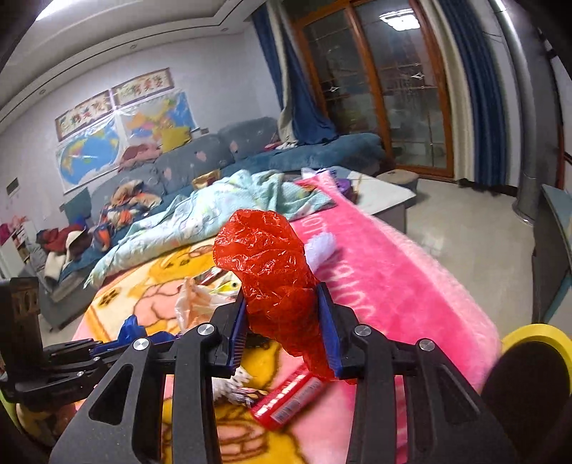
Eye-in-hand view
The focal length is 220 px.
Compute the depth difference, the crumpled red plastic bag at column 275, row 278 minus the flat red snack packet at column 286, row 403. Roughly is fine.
Approx. -6 centimeters.
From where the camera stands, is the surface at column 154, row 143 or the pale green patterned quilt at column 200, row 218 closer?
The pale green patterned quilt at column 200, row 218.
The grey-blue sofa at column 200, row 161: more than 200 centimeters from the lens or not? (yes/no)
Yes.
